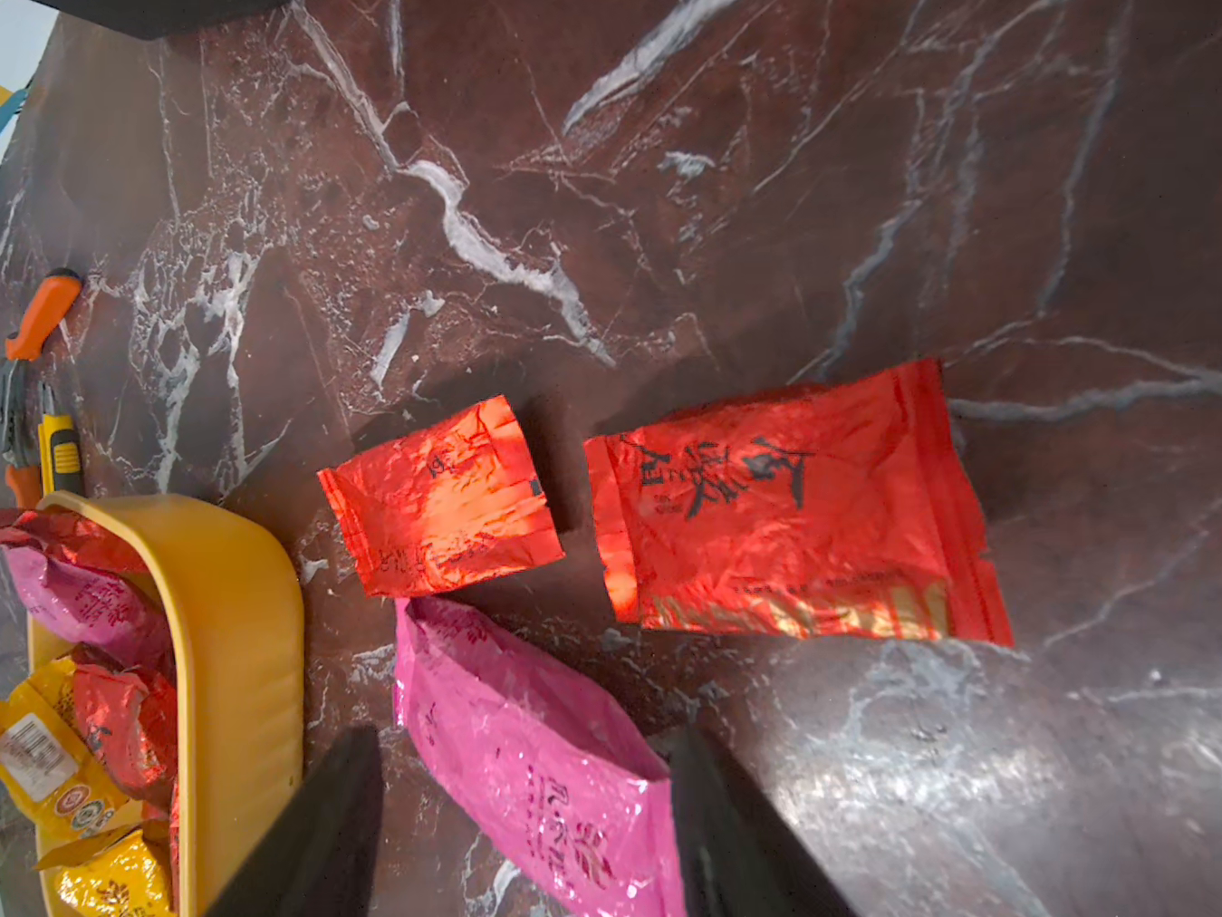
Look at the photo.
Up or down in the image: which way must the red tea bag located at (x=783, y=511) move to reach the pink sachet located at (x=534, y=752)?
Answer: down
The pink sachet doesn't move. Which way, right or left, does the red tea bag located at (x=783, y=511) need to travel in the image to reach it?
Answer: left
